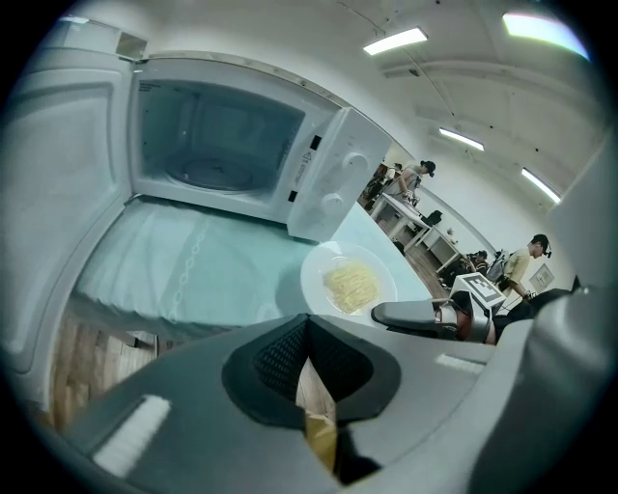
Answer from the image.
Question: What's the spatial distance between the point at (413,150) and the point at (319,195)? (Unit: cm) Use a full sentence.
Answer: distance from the point at (413,150) to the point at (319,195) is roughly 565.4 cm

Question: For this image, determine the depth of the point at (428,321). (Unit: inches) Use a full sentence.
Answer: Seen from the camera, the point at (428,321) lies at a depth of 5.0 in.

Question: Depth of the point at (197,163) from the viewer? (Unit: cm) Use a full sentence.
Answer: The point at (197,163) appears at a camera distance of 29.0 cm.

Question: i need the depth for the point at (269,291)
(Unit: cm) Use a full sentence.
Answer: The point at (269,291) lies at roughly 20.3 cm from the camera.

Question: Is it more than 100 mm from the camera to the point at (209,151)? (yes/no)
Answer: Yes.

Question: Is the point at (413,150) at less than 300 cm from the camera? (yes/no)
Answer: No.

